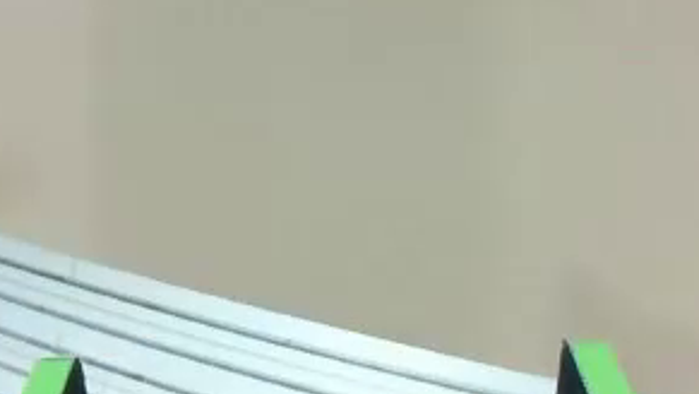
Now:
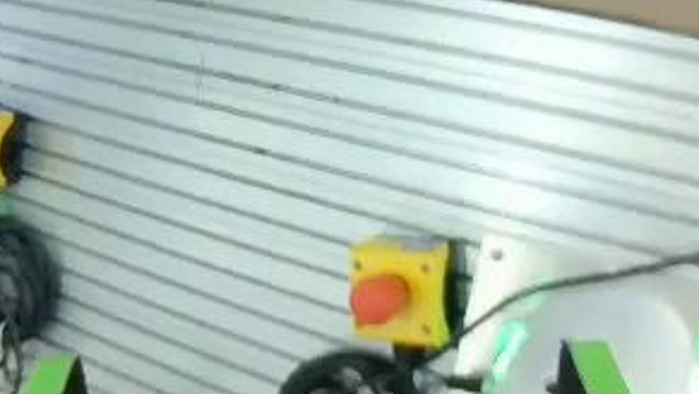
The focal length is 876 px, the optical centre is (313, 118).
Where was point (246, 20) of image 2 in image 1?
[108, 303]
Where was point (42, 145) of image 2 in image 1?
out of view
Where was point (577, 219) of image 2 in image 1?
out of view
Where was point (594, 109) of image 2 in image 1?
out of view
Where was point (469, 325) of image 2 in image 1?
out of view
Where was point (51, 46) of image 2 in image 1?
out of view
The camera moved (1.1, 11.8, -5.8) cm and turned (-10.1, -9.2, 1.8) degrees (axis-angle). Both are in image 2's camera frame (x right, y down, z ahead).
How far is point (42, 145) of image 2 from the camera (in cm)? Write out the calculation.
In image 1: out of view, so can't triangulate
Estimated depth: about 90.8 cm
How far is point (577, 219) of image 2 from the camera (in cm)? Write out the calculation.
In image 1: out of view, so can't triangulate
Estimated depth: about 66.4 cm
